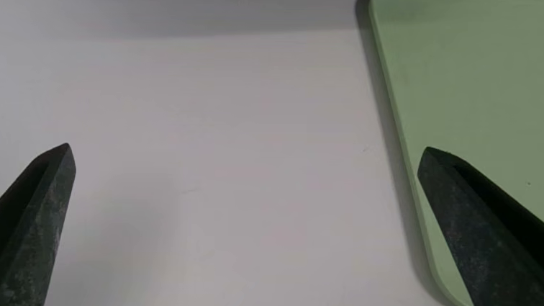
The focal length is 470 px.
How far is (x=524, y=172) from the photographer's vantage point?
34.5 centimetres

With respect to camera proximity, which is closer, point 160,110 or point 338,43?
point 160,110

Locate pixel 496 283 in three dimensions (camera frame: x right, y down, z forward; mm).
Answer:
(45, 26, 98)

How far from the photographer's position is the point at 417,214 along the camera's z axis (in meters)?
0.318

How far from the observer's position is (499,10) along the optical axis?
41.0cm

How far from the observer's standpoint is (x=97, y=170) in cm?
30.2

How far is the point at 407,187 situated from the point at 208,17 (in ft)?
0.648

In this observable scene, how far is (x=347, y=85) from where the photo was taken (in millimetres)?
359

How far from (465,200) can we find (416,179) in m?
0.223

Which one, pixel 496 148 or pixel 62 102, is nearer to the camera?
pixel 62 102

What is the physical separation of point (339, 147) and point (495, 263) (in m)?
0.238

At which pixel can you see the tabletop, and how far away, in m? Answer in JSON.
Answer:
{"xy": [215, 273], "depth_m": 0.284}

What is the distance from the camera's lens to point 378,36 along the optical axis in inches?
14.68

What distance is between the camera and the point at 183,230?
293 millimetres

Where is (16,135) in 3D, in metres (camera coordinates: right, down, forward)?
(-0.177, -0.012, 0.304)

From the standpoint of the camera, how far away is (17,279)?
0.078 metres

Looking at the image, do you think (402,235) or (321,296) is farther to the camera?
(402,235)

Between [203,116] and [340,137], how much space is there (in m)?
0.099
